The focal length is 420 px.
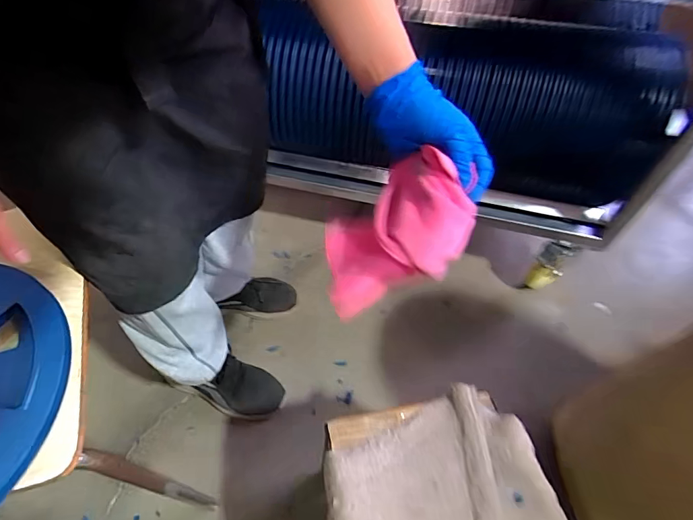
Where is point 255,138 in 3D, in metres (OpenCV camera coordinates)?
(-0.136, -0.180, 0.609)

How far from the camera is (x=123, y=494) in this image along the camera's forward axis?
2.323 ft

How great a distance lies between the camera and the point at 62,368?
1.309ft

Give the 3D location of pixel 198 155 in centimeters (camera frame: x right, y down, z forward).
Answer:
(-19.9, -14.0, 54.4)

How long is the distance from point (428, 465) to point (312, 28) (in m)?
0.769

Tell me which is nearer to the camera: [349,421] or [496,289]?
[349,421]

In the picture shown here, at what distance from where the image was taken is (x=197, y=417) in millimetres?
813

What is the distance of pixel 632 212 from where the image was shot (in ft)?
3.078

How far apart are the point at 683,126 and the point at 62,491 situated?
1238mm

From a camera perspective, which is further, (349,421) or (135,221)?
(349,421)

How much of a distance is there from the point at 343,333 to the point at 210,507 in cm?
42.8

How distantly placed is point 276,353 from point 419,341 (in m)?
0.361

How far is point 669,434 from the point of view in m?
0.792

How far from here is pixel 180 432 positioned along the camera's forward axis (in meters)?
0.799

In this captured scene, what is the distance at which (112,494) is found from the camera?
70.8cm

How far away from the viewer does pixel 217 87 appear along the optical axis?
52.0cm

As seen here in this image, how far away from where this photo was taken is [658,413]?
822mm

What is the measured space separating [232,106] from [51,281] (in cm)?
31.9

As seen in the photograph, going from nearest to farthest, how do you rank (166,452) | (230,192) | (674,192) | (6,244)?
(6,244)
(230,192)
(166,452)
(674,192)

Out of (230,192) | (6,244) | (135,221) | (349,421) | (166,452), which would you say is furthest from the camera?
(166,452)

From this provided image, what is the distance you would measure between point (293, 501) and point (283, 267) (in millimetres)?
518

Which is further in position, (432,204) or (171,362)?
(171,362)

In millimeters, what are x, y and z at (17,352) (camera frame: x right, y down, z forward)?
(-360, 101, 423)
